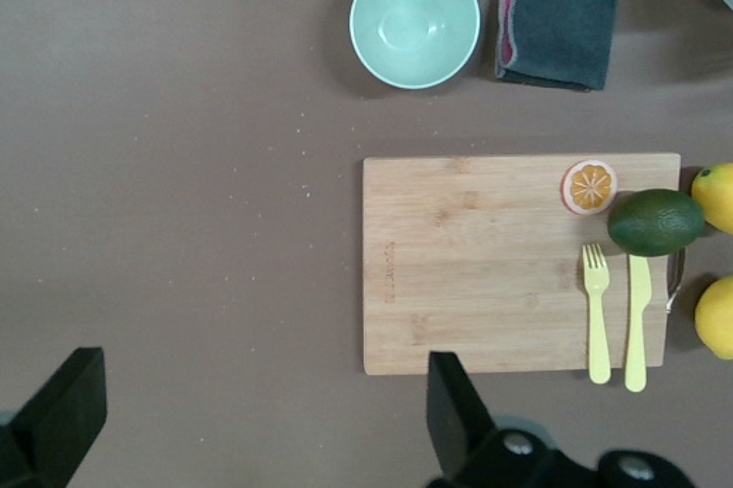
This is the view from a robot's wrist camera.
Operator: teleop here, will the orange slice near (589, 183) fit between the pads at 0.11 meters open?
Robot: yes
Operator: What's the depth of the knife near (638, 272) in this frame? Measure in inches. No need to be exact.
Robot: That's 23 inches.
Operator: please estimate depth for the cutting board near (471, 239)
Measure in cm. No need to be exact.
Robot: I'd estimate 57 centimeters.
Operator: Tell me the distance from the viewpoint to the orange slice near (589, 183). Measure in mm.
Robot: Depth: 560 millimeters.
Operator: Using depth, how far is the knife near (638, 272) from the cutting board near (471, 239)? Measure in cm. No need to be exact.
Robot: roughly 18 centimeters
